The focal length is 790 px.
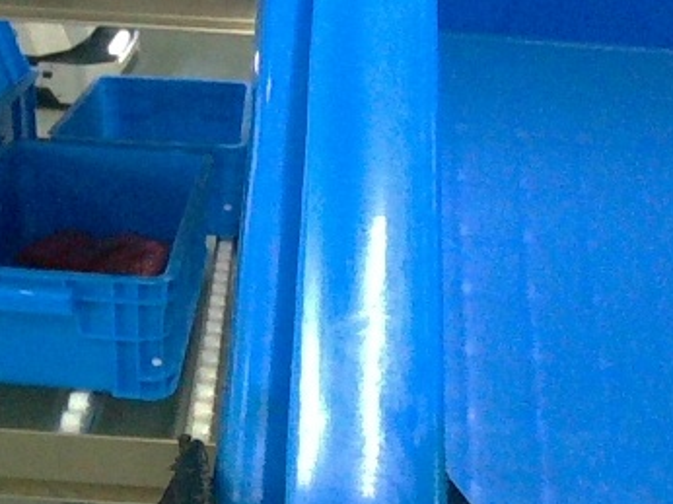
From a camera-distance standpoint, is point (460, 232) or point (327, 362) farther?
point (460, 232)

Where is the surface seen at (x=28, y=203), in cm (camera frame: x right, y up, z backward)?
(-51.3, 8.2, -126.3)

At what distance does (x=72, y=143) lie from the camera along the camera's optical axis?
4.005 ft

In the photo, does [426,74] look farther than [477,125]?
No

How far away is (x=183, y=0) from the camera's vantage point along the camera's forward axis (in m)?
0.538

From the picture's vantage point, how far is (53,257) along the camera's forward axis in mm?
1180

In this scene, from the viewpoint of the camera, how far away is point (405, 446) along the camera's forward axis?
0.075 m

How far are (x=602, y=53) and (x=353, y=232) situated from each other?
0.851ft

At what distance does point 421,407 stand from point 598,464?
0.620 feet

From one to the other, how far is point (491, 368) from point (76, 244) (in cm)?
107.6

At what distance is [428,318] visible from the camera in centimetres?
8.4

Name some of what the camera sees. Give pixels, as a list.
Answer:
- smaller blue box (67, 269)

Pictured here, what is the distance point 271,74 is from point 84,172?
1214 millimetres

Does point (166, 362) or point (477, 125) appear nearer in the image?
point (477, 125)

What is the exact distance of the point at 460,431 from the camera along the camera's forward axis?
0.238m

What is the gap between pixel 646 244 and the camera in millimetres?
284

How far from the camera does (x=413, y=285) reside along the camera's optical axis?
85 millimetres

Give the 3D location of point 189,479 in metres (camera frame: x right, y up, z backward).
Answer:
(-0.017, -0.027, -0.089)
